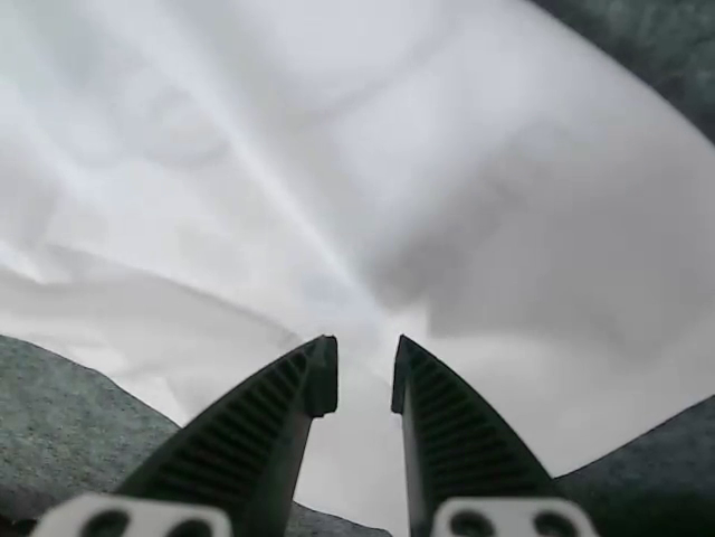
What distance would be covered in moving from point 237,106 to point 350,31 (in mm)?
31

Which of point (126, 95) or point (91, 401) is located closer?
point (126, 95)

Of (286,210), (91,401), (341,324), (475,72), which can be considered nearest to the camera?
(475,72)

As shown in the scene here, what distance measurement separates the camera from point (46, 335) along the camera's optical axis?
16.8 cm

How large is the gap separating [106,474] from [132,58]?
7.24 inches

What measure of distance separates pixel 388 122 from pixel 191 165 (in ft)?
0.164

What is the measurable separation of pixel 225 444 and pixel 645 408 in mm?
127

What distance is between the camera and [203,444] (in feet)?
0.298

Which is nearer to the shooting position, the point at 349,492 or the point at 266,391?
the point at 266,391

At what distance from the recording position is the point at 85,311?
160 millimetres

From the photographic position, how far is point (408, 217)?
125 millimetres

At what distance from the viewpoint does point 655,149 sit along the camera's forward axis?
0.354 ft

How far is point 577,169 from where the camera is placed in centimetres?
11.3

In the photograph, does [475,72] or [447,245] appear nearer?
[475,72]

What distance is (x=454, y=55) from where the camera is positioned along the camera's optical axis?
102 mm

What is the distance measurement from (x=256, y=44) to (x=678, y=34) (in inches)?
3.25

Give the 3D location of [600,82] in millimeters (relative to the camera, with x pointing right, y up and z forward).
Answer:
(46, 37, 102)

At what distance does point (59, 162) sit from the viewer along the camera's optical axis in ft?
0.421

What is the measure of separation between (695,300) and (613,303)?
0.019 m

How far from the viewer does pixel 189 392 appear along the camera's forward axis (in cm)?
17.8

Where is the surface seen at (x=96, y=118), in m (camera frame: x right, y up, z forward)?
(-0.065, 0.036, 0.120)

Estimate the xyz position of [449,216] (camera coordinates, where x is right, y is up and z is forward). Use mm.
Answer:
(20, 13, 124)

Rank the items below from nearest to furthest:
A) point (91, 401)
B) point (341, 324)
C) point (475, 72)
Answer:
point (475, 72)
point (341, 324)
point (91, 401)
